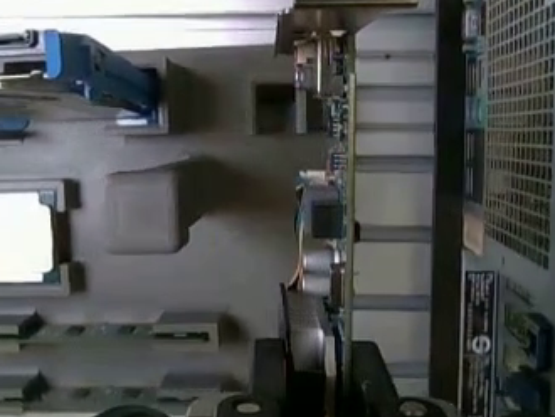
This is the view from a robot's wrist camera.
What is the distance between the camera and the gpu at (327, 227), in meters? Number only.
0.153
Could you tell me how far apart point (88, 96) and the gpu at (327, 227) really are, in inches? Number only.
5.0
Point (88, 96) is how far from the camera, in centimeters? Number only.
24.1
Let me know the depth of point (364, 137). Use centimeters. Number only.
37.3
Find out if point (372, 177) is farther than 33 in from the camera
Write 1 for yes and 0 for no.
0
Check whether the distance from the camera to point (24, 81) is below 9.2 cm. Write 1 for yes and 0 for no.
0
